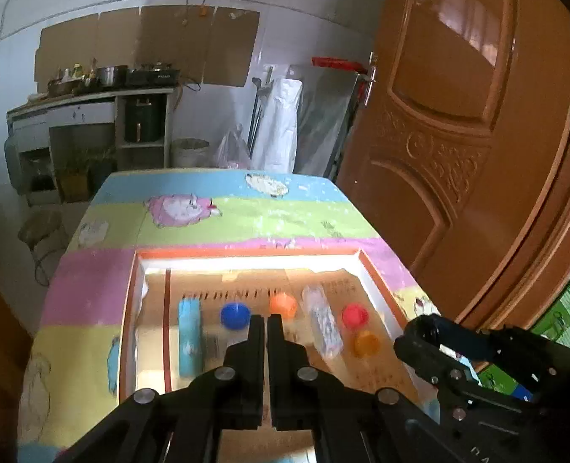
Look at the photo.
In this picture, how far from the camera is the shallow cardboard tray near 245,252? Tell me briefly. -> Depth: 0.306 metres.
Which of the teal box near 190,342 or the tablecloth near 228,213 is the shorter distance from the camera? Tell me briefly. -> The teal box is in front.
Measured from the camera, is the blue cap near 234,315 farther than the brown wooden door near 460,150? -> no
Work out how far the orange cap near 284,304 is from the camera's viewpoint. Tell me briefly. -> Close to 0.268 metres.
